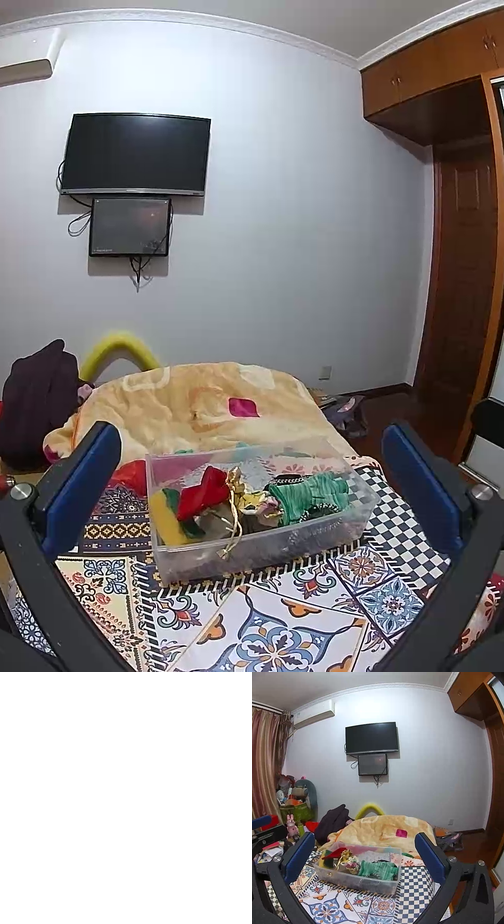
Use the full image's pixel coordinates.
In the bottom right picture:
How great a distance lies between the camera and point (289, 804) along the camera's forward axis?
4.416ft

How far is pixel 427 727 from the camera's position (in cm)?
142.1

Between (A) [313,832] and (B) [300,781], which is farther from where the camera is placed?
(B) [300,781]

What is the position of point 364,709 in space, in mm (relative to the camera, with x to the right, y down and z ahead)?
(-161, -1360, 1461)

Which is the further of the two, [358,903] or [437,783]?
[437,783]

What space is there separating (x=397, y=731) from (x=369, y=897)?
1.76 metres

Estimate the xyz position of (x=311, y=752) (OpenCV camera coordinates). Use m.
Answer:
(-1.075, -0.774, 1.671)

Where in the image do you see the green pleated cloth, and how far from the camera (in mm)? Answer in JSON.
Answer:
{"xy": [379, 868], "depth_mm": 293}

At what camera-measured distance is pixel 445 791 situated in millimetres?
1567

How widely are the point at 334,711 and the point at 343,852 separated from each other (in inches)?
80.33

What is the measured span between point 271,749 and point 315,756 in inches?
34.95

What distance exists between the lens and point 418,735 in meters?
1.47

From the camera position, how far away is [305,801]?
5.356 ft

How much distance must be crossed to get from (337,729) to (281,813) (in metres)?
1.59

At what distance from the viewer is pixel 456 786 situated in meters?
1.53

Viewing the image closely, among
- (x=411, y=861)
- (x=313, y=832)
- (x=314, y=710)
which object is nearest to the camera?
(x=411, y=861)

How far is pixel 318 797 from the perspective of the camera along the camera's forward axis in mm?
1797

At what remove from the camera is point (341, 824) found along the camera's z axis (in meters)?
1.00
